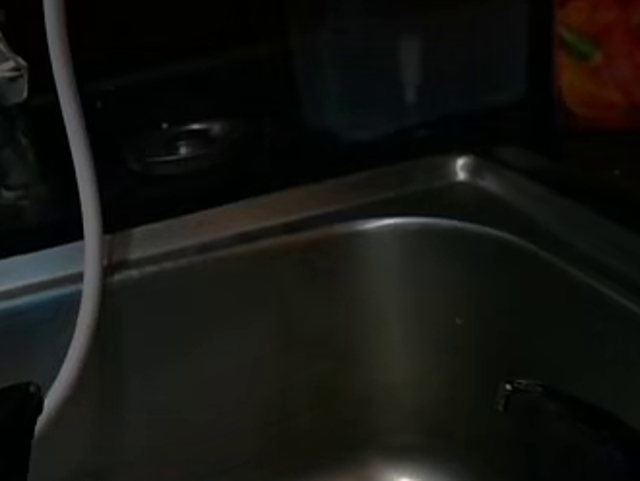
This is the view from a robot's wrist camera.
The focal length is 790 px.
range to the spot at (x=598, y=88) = 0.436 m
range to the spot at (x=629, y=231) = 0.372 m
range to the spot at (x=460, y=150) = 0.497 m
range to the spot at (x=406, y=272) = 0.470 m
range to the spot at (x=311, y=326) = 0.480 m
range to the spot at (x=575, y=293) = 0.379 m
